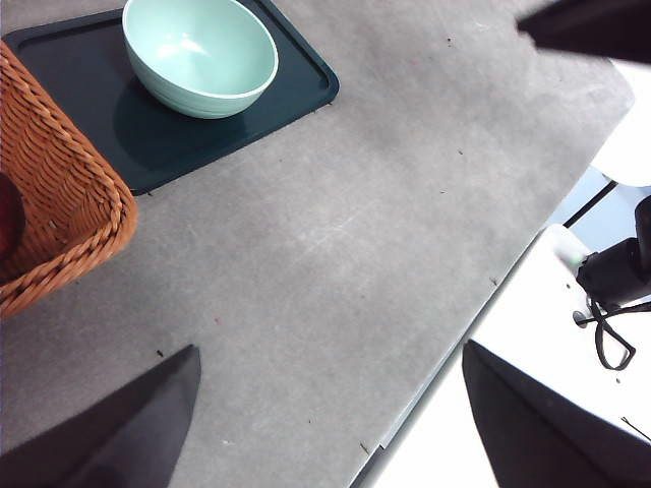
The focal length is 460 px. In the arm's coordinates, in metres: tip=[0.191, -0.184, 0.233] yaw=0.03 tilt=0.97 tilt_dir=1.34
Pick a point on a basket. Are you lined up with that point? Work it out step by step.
Basket: at (79, 207)
Going straight down, the gripper lands at: (214, 463)
Error right in the picture: about -0.109 m
Error up in the picture: about 0.134 m
Picture right, in the arm's axes = (cos(yaw), sin(yaw)) = (cos(0.03), sin(0.03)) = (1.000, 0.030)
Picture up, in the arm's axes = (-sin(yaw), cos(yaw)) = (-0.030, 1.000)
Move = error right * picture right + error up * picture up = -0.109 * (1.000, 0.030) + 0.134 * (-0.030, 1.000) = (-0.113, 0.131) m
New position = tip + move = (0.191, -0.184) + (-0.113, 0.131) = (0.078, -0.053) m
Length of the move = sqrt((-0.113)^2 + 0.131^2) = 0.173 m
Lined up (within 0.02 m)? 0.173 >= 0.02, so no
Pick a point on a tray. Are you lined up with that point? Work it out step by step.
Tray: at (153, 144)
Going straight down, the gripper lands at: (214, 463)
Error right in the picture: about -0.082 m
Error up in the picture: about 0.227 m
Picture right, in the arm's axes = (cos(yaw), sin(yaw)) = (cos(0.03), sin(0.03)) = (1.000, 0.030)
Picture up, in the arm's axes = (-sin(yaw), cos(yaw)) = (-0.030, 1.000)
Move = error right * picture right + error up * picture up = -0.082 * (1.000, 0.030) + 0.227 * (-0.030, 1.000) = (-0.089, 0.225) m
New position = tip + move = (0.191, -0.184) + (-0.089, 0.225) = (0.102, 0.041) m
Length of the move = sqrt((-0.089)^2 + 0.225^2) = 0.242 m
Lined up (within 0.02 m)? 0.242 >= 0.02, so no
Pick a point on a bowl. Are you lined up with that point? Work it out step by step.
Bowl: at (201, 55)
Going straight down, the gripper lands at: (214, 463)
Error right in the picture: about -0.062 m
Error up in the picture: about 0.340 m
Picture right, in the arm's axes = (cos(yaw), sin(yaw)) = (cos(0.03), sin(0.03)) = (1.000, 0.030)
Picture up, in the arm's axes = (-sin(yaw), cos(yaw)) = (-0.030, 1.000)
Move = error right * picture right + error up * picture up = -0.062 * (1.000, 0.030) + 0.340 * (-0.030, 1.000) = (-0.072, 0.338) m
New position = tip + move = (0.191, -0.184) + (-0.072, 0.338) = (0.119, 0.154) m
Length of the move = sqrt((-0.072)^2 + 0.338^2) = 0.346 m
Lined up (within 0.02 m)? 0.346 >= 0.02, so no
